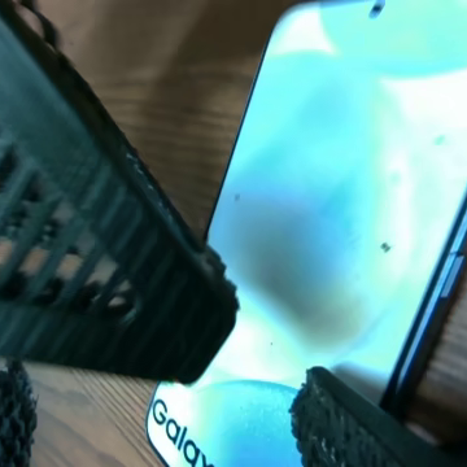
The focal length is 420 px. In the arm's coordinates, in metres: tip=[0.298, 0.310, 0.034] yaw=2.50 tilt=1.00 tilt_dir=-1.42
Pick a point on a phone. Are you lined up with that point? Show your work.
Phone: at (383, 121)
Going straight down, the gripper lands at: (268, 373)
Error right in the picture ≈ 0.037 m
Error up in the picture ≈ 0.064 m
Picture right, in the arm's axes = (cos(yaw), sin(yaw)) = (cos(2.50), sin(2.50)) = (-0.801, 0.598)
Picture up, in the arm's axes = (-sin(yaw), cos(yaw)) = (-0.598, -0.801)
Move = error right × picture right + error up × picture up = 0.037 × (-0.801, 0.598) + 0.064 × (-0.598, -0.801) = (-0.068, -0.029) m
Target = tip + move = (0.298, 0.310) + (-0.068, -0.029) = (0.230, 0.281) m
Length of the move = √((-0.068)² + (-0.029)²) = 0.074 m
Lined up (within 0.02 m)? 0.074 ≥ 0.02, so no
